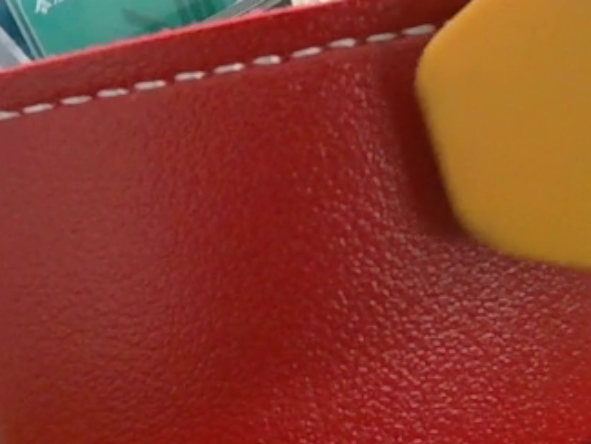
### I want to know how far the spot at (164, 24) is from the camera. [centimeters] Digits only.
24.3

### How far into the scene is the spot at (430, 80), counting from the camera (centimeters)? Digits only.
5.3

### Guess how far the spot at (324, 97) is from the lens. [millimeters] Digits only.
57

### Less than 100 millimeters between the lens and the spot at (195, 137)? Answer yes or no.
yes

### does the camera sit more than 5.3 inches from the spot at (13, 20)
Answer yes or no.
yes

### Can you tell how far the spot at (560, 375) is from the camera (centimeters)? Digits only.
6.2

